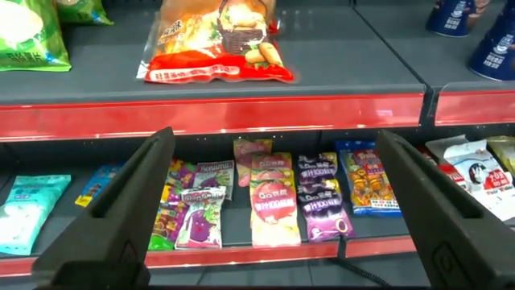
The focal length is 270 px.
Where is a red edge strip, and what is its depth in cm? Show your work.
Position in the image: (235, 115)
Edges: (211, 99), (212, 133)
Apparent size = √((212 - 211)² + (133 - 99)²) = 34 px
True size ≈ 3.8 cm
Distance = focal length · true size / apparent size = 270 · 3.8 / 34 = 30.2 cm
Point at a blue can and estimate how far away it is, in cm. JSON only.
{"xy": [455, 15], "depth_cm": 40.2}
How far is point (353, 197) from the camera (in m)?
0.654
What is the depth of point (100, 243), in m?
0.072
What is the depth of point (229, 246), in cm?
60.3
